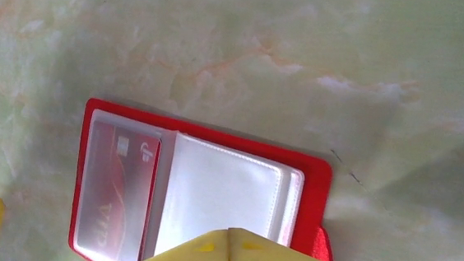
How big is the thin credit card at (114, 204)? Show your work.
True size ≈ 8.2 cm
Edge pixels: (105, 258), (127, 129)
Size in the image = √((127 - 105)² + (258 - 129)²) = 131 px
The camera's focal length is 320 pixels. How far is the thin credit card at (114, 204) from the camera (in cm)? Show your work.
Distance = focal length · true size / size in the image = 320 · 8.2 / 131 = 20.0 cm
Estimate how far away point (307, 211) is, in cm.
14.7
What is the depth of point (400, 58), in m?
0.132
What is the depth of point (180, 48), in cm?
18.4
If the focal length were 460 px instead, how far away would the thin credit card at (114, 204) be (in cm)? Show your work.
Distance = focal length · true size / size in the image = 460 · 8.2 / 131 = 28.8 cm
